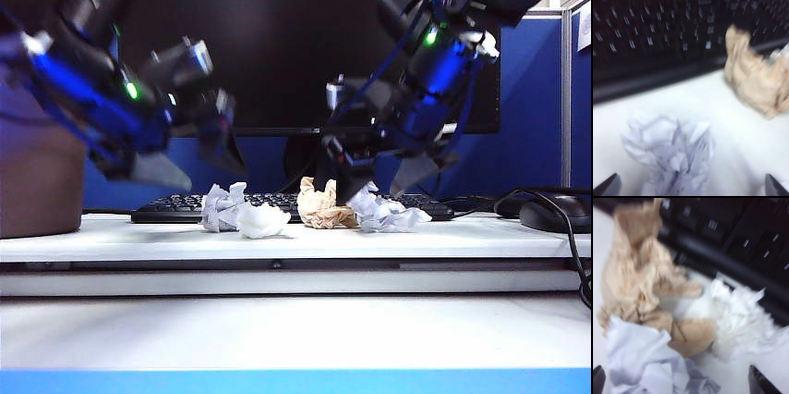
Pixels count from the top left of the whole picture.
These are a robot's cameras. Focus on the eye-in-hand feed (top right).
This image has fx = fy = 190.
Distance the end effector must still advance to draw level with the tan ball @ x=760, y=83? 10.6 centimetres
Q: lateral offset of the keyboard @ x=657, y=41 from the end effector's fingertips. 5.3 centimetres left
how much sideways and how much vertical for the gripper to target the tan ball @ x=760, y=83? 5.8 centimetres right, 0.4 centimetres up
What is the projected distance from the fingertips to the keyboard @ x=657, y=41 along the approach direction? 15.8 centimetres
